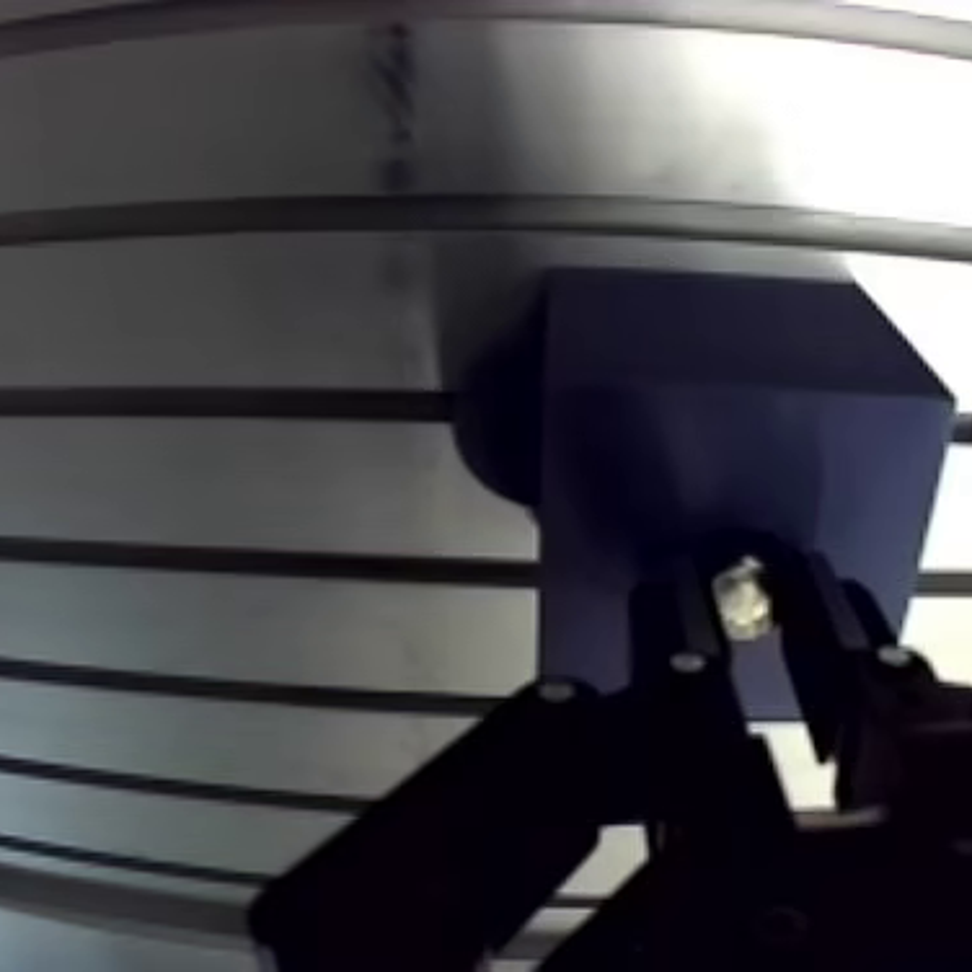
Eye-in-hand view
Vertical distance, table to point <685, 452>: 0.070 metres
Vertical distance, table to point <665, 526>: 0.070 metres
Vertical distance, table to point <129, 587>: 0.000 metres
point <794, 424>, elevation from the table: 0.069 metres
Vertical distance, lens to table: 0.223 metres
